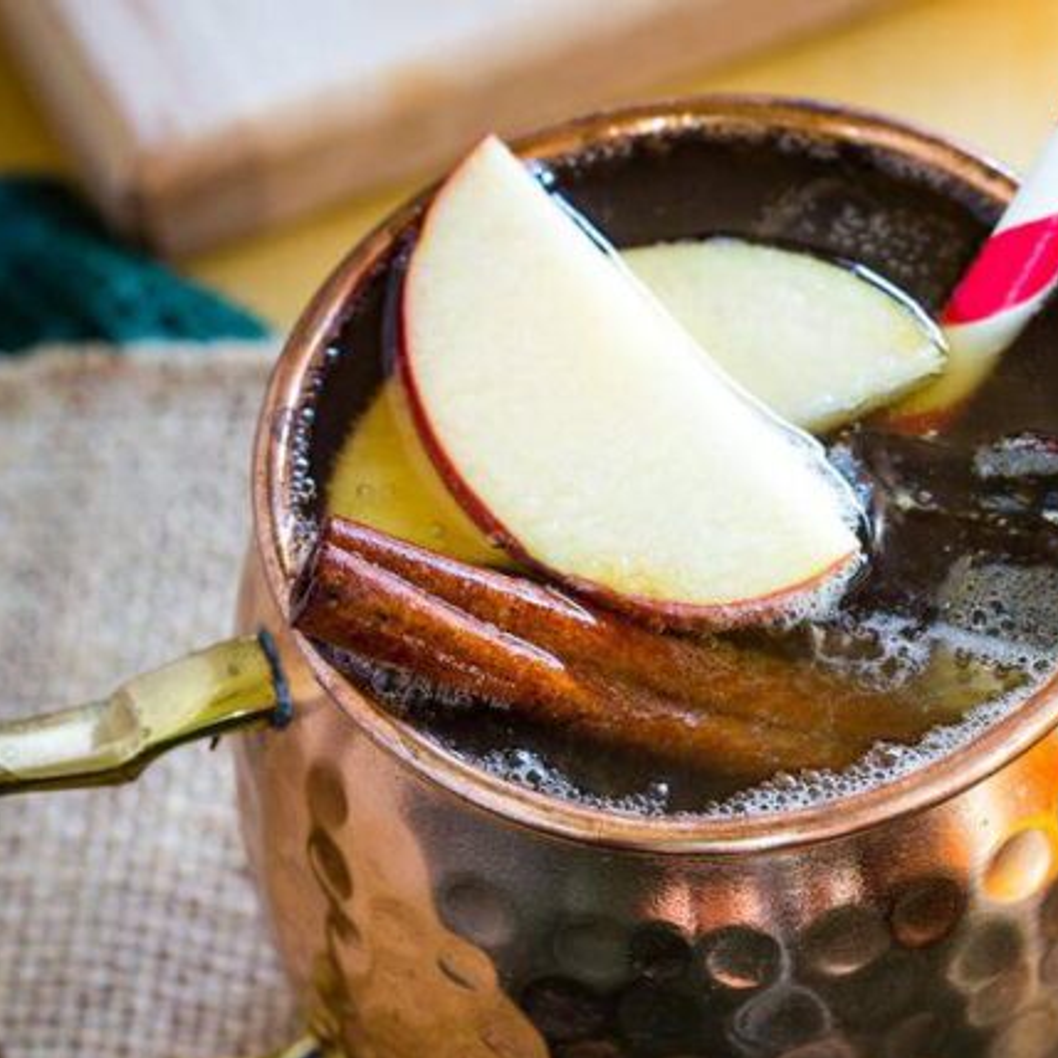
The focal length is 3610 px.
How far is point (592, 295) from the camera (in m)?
0.316
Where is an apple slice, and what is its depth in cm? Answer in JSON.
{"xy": [604, 416], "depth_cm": 31.2}
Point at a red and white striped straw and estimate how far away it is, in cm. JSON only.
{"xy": [1041, 223], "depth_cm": 31.5}
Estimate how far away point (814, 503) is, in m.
0.309
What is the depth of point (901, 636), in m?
0.304
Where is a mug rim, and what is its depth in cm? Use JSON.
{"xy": [844, 807], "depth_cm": 28.7}
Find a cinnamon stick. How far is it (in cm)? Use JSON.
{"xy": [639, 646], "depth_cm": 30.3}
